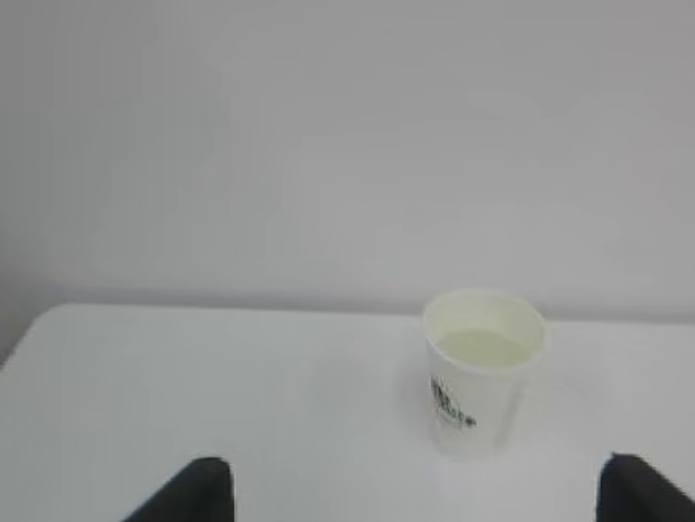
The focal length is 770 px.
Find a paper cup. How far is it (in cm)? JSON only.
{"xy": [486, 337], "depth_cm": 56.2}
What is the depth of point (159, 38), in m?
0.563
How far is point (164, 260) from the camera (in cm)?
71.1
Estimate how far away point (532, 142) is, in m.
0.609
